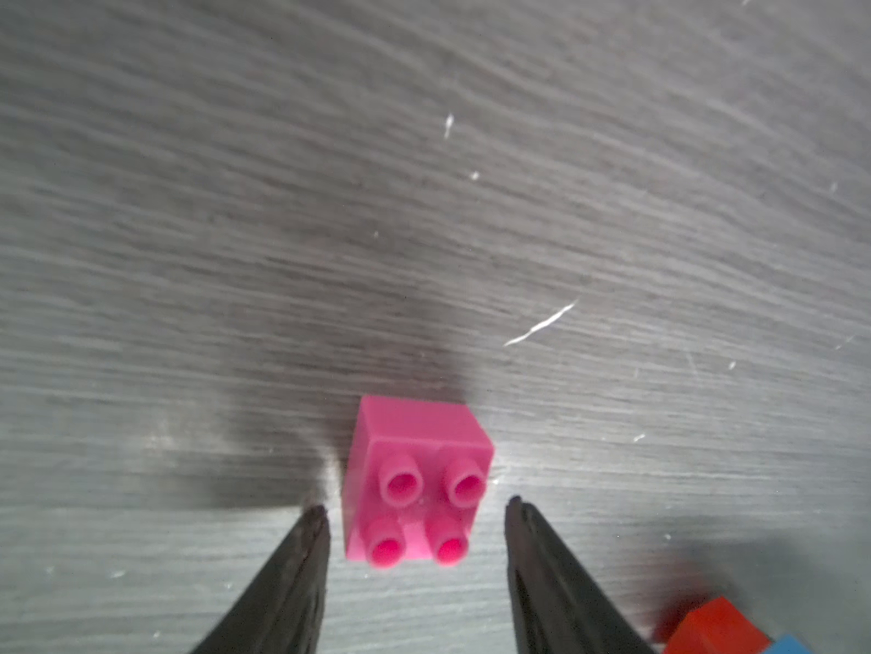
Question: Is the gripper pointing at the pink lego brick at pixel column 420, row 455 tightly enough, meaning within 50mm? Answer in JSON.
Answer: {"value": true}

